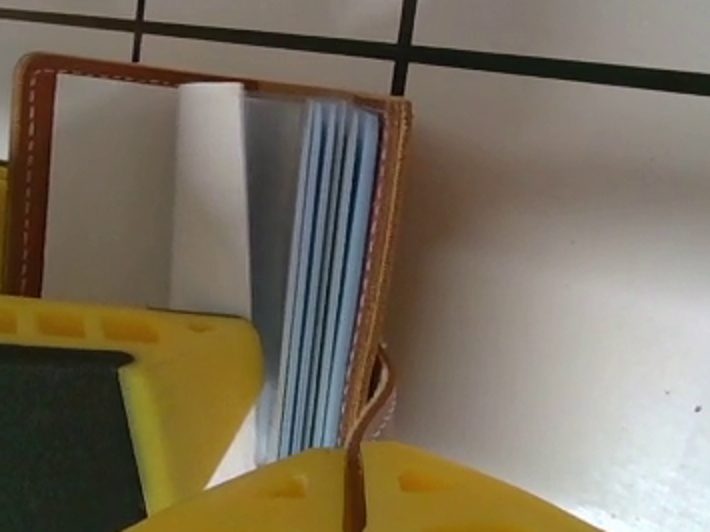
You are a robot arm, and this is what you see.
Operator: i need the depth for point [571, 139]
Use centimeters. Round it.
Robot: 15 centimeters.
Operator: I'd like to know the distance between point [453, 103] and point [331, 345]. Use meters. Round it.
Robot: 0.06 meters.
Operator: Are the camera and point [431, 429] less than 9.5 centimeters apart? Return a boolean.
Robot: False
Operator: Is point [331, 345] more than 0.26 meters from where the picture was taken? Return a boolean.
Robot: False
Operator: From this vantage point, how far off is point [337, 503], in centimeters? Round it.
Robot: 8 centimeters.
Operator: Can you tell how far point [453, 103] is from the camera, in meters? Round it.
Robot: 0.17 meters.
